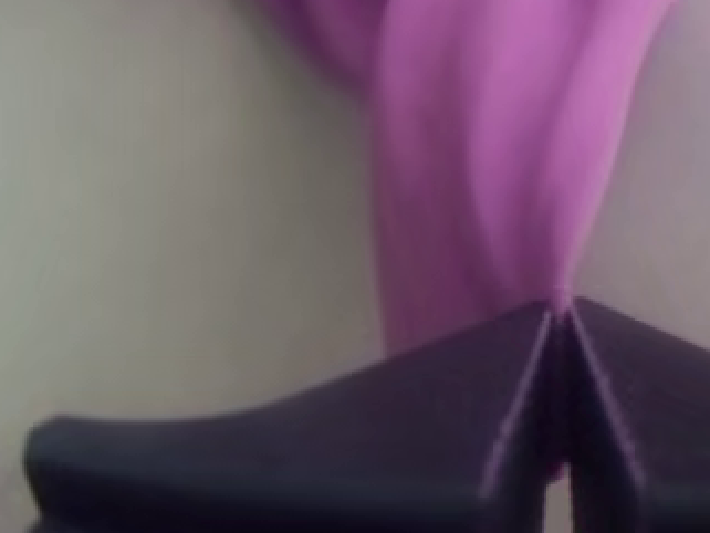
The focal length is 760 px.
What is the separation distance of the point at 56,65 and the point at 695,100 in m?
0.323

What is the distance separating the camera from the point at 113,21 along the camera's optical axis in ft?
1.227

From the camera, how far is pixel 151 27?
1.209 feet

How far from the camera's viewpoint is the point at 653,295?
29.7 centimetres

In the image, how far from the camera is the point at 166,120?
0.354 meters

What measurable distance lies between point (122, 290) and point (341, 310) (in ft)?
0.339

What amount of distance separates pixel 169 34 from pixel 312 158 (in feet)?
0.347

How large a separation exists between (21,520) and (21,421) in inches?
1.86

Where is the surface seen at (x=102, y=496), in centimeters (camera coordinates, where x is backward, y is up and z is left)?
(-4.6, -1.5, 1.7)

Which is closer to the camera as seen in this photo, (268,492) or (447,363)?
(268,492)

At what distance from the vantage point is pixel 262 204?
1.102 ft

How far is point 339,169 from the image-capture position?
33.3cm

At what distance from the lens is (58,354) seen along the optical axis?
0.338m

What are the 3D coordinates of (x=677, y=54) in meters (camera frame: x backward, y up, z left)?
(-0.317, 0.097, -0.147)

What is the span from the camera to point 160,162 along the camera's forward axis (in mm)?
350

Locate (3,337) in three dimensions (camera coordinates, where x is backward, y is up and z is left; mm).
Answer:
(-345, -41, 175)

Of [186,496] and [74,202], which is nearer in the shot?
[186,496]

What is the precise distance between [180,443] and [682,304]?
285 millimetres

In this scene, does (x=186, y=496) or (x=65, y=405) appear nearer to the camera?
(x=186, y=496)

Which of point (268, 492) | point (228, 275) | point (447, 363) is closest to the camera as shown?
point (268, 492)

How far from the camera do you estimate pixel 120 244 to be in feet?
1.129

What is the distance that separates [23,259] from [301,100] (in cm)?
16.1

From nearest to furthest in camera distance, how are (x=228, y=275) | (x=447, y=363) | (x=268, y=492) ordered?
(x=268, y=492) → (x=447, y=363) → (x=228, y=275)
